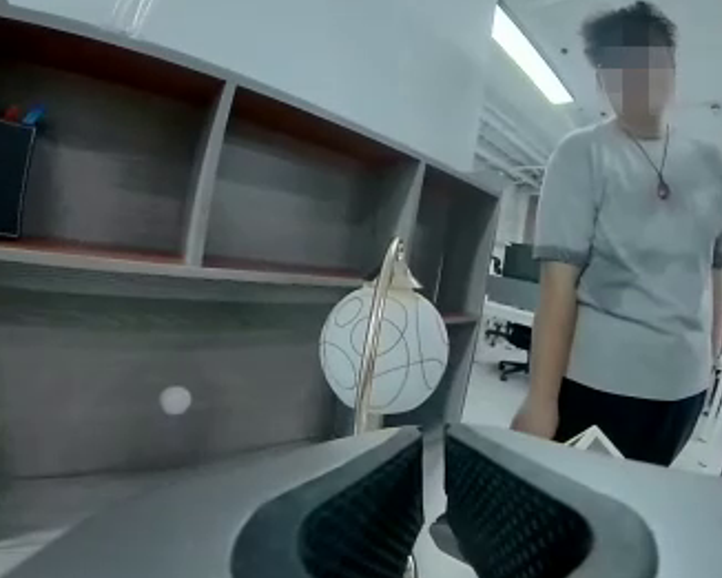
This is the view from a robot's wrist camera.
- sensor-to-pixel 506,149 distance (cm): 383.1
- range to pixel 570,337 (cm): 62.3
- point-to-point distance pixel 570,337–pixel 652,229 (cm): 29.0
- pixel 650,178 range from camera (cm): 50.3
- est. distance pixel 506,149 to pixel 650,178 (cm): 389.9
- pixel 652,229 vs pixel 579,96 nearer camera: pixel 652,229
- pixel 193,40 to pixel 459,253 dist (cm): 63.9
